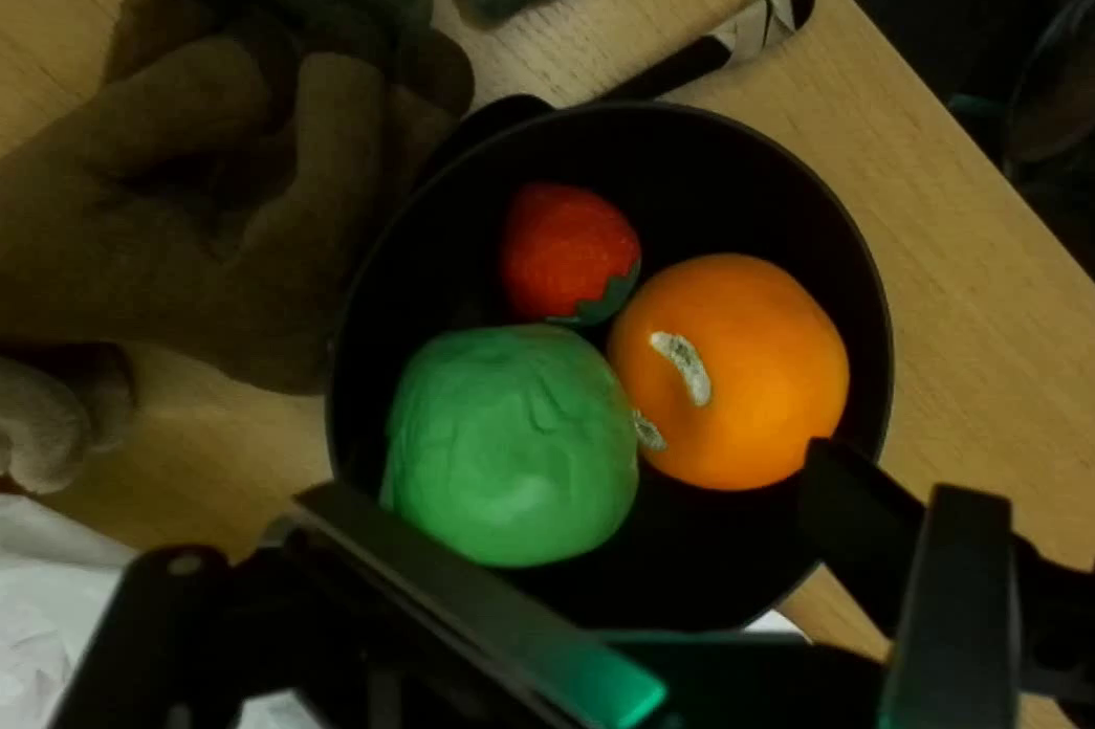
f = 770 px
**What is the depth value of the orange toy seen at (728,355)? Give it in inches. Answer in JSON.**
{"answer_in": 8}

**Quick one: is the orange toy seen at (728,355) under 1.3 inches wide? Answer in JSON.**
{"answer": false}

**What distance is the small red toy seen at (570,261) from the camera at? Give it in inches. Answer in JSON.**
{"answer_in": 9}

